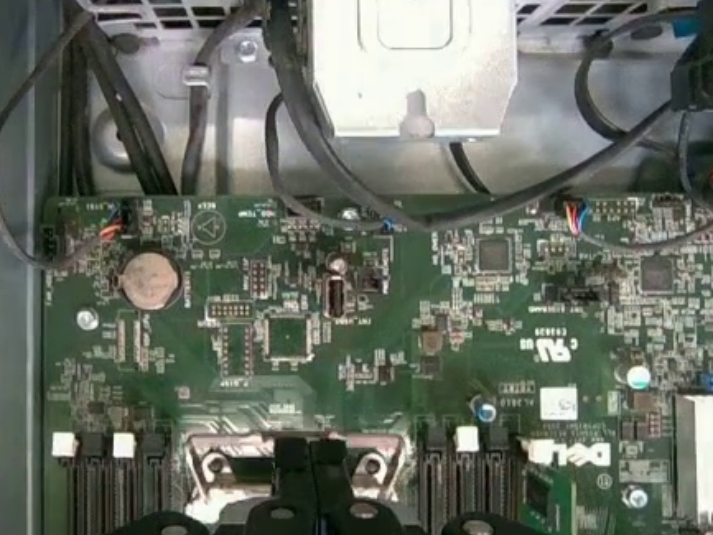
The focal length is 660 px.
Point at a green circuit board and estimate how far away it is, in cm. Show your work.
Location: (229, 315)
Endpoints: (44, 364), (673, 402)
Size in the image = sqrt((673 - 44)**2 + (402 - 364)**2) = 630 px
Actual size ~ 22.6 cm
Distance = focal length * actual size / size in the image = 660 * 22.6 / 630 = 23.7 cm
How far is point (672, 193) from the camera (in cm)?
23.3
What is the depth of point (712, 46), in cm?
17.5
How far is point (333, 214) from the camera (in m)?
0.23
